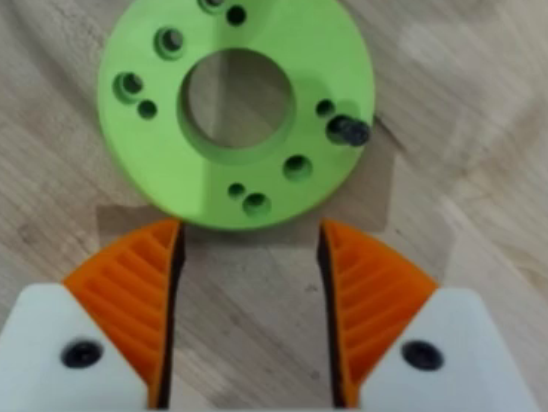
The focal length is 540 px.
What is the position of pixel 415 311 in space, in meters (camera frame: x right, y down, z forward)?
(0.034, 0.025, 0.134)

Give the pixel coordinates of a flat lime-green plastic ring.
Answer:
(233, 89)

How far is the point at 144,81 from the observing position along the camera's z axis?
0.165 m

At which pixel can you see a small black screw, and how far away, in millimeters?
(351, 131), 173 millimeters

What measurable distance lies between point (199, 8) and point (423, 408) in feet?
0.394

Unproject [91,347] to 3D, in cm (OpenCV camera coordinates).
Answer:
(-4.0, 3.1, 11.6)

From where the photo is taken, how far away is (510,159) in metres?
0.206

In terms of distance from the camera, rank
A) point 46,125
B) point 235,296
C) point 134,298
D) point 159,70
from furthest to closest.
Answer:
point 235,296
point 46,125
point 159,70
point 134,298

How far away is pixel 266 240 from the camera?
21.5 centimetres

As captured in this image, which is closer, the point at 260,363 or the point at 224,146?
the point at 224,146

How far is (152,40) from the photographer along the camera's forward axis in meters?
0.160

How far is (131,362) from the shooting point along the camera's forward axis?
4.50 inches

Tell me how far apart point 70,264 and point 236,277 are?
0.220ft

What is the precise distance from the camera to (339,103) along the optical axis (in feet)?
0.570

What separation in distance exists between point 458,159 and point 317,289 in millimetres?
75

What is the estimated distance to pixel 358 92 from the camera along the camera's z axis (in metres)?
0.173

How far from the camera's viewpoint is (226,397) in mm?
249

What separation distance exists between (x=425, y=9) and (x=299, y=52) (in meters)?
0.048
